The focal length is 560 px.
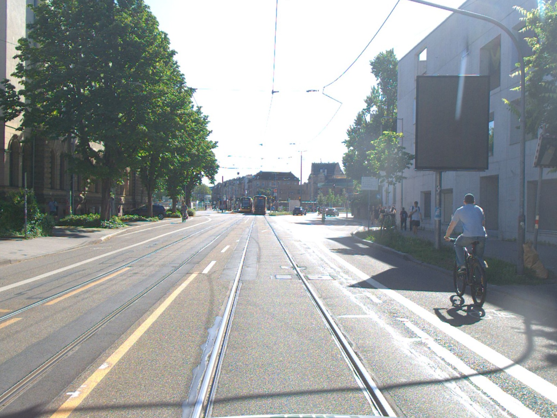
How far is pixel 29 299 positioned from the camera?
9520 millimetres

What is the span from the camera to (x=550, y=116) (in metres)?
14.3

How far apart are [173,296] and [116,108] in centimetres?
2687

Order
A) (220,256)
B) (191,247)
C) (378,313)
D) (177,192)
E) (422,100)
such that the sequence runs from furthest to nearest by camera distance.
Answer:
(177,192)
(191,247)
(422,100)
(220,256)
(378,313)

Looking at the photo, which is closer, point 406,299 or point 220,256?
point 406,299

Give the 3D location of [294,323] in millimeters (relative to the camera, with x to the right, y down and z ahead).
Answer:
(211, 1458, 7497)

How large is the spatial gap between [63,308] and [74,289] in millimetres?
2444

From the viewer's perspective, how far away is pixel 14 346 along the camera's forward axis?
6212 mm

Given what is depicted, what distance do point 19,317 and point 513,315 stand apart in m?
7.28

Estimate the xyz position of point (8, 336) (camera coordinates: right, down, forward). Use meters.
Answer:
(-3.12, 1.41, 6.54)

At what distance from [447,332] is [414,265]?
9.65m

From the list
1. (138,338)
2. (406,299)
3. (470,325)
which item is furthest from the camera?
(406,299)

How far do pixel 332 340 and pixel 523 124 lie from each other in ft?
35.3

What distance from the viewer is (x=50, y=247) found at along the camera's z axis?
873 inches

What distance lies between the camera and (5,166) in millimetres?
37311

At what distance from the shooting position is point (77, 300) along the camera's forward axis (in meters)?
9.20

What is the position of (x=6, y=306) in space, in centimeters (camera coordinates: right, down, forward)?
(-422, 144, 878)

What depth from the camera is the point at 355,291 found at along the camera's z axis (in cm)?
1063

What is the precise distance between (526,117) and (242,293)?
7.61 m

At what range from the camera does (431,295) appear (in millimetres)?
10543

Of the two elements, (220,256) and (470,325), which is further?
(220,256)

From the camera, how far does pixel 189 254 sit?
18.2 metres

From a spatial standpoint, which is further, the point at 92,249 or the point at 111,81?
the point at 111,81
